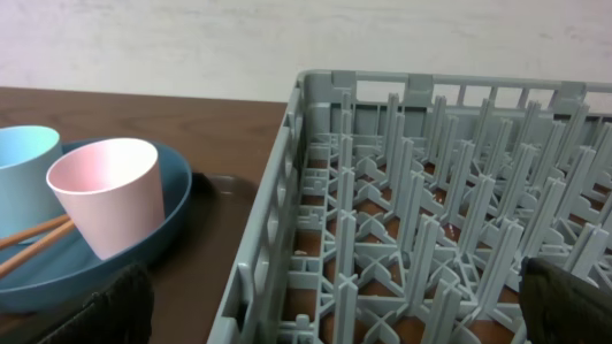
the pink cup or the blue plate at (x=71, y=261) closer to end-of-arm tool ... pink cup
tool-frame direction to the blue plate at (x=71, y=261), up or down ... down
